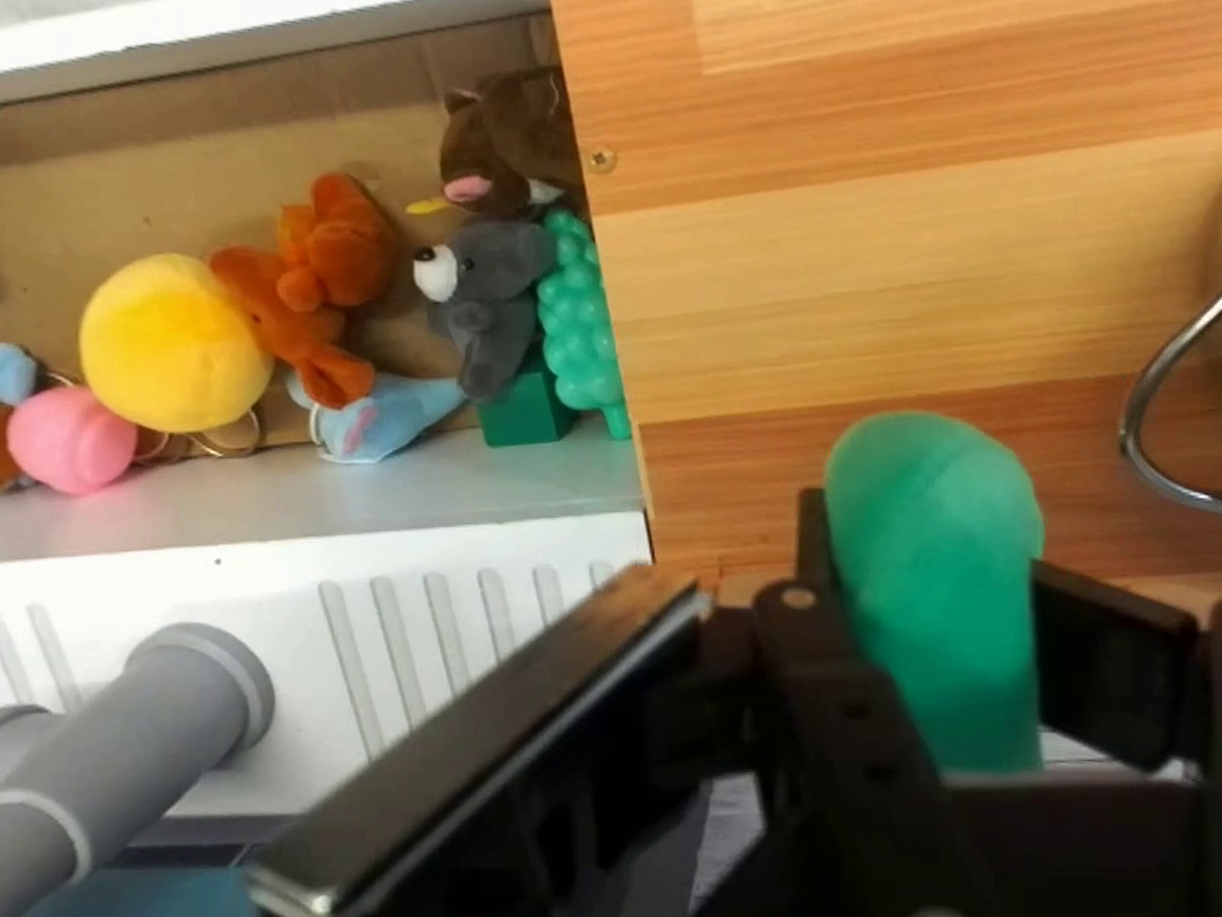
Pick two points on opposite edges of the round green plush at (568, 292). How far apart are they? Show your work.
Real size ≈ 7.4 cm
Edge pixels: (553, 212), (590, 409)
Apparent size = √((590 - 553)² + (409 - 212)²) = 200 px
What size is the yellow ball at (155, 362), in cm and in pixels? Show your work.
Real size ≈ 6.0 cm
Edge pixels: (104, 403), (231, 302)
Apparent size = √((231 - 104)² + (403 - 302)²) = 162 px
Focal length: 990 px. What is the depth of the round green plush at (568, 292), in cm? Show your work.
Depth = focal length × real size / apparent size = 990 × 7.4 / 200 = 36.6 cm
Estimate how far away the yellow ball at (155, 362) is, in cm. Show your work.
Depth = focal length × real size / apparent size = 990 × 6.0 / 162 = 36.7 cm
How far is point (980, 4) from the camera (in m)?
0.243
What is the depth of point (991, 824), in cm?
8.9
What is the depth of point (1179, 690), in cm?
10.0
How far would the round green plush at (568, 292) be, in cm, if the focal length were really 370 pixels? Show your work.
Depth = focal length × real size / apparent size = 370 × 7.4 / 200 = 13.7 cm
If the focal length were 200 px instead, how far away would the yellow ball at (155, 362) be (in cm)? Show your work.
Depth = focal length × real size / apparent size = 200 × 6.0 / 162 = 7.4 cm
